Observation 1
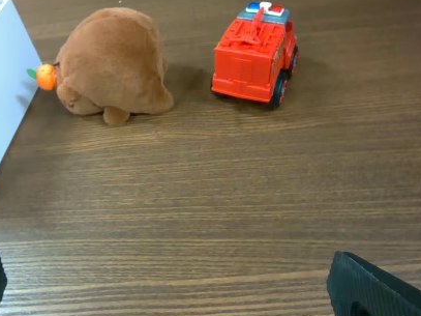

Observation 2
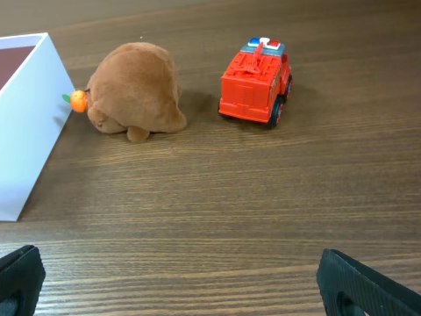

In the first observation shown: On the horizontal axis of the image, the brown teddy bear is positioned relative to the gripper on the left.
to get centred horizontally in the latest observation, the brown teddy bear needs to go right.
